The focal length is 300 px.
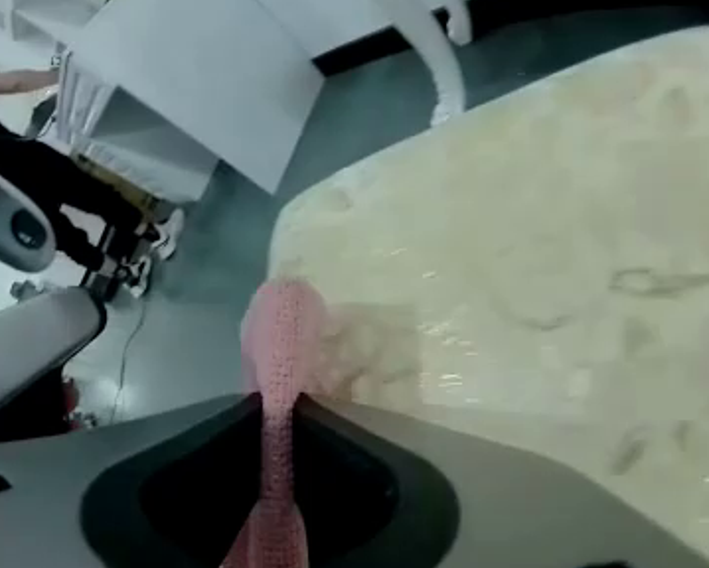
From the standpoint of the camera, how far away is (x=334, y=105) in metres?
0.95

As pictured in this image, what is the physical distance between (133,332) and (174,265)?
455mm

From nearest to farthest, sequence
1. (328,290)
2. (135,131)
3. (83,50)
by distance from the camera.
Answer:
1. (328,290)
2. (83,50)
3. (135,131)

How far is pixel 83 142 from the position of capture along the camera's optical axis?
0.88 m

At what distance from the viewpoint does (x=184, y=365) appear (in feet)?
3.10

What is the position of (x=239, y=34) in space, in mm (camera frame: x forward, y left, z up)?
(720, 330, 808)

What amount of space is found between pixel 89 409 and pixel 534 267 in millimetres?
2122

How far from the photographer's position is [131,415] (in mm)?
1047

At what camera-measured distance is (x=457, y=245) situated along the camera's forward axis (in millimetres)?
122

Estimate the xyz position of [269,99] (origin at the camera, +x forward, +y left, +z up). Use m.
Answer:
(0.867, 0.265, 0.626)

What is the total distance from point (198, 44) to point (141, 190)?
1261 mm

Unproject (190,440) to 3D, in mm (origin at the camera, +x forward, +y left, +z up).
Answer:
(66, 40, -42)

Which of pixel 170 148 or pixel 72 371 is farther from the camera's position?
pixel 72 371

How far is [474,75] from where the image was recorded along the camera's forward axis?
680 millimetres

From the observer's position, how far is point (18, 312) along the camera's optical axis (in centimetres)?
6.2

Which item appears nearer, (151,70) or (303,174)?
(151,70)

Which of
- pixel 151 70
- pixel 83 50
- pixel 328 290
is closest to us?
pixel 328 290

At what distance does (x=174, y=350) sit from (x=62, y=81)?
100.9 cm

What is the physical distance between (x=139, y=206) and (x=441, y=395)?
80.53 inches

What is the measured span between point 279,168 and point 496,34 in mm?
798

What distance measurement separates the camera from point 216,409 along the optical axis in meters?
0.09

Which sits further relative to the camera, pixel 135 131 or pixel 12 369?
pixel 135 131

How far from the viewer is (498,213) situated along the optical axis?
0.384ft
